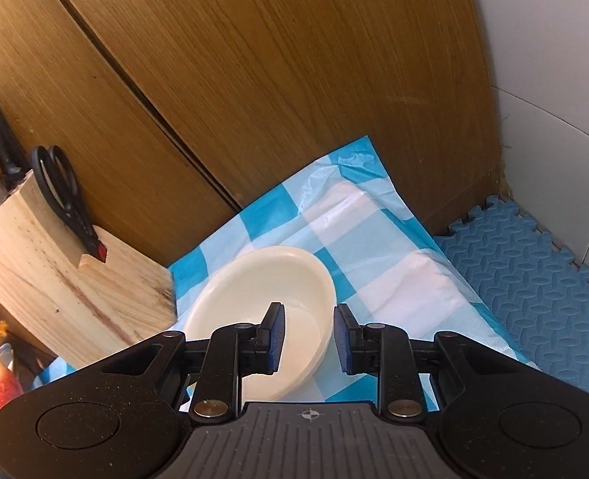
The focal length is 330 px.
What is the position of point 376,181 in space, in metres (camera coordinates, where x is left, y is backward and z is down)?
(-0.081, -0.312, -0.057)

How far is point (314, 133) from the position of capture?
324 mm

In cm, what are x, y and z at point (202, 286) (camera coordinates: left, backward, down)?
(9.2, -31.8, 4.7)

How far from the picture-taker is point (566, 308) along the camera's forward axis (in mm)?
358

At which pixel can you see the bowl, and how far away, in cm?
[263,290], 22.7 cm

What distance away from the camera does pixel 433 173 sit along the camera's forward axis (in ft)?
1.36

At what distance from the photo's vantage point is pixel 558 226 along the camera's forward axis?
402mm

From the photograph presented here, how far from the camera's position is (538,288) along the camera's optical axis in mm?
401

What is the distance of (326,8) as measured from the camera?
0.808ft

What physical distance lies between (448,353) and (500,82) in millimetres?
441

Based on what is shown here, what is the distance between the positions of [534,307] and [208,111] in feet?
1.65

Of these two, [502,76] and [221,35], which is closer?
[221,35]

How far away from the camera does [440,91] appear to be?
33.8 cm

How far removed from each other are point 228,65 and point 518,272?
0.49 meters

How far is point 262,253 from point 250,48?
0.18 m

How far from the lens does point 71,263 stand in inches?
9.09

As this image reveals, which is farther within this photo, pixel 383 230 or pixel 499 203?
pixel 499 203

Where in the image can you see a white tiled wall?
[575, 70]
